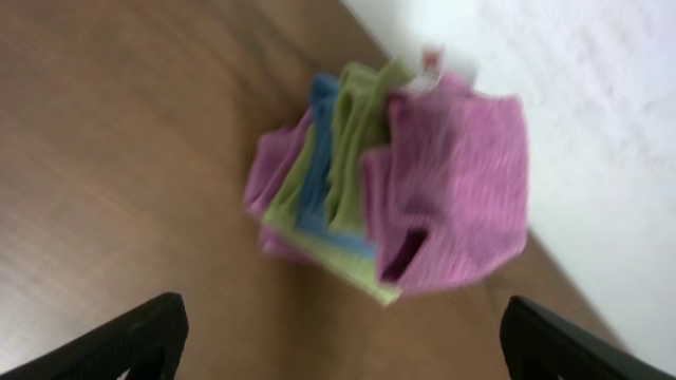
Counting only the direction the gripper points, the cloth at (445, 179) is ahead of the jaw tips by 11.6cm.
Centering the tool tip on the cloth at (445, 179) calls for a sideways translation of 6.3cm right.
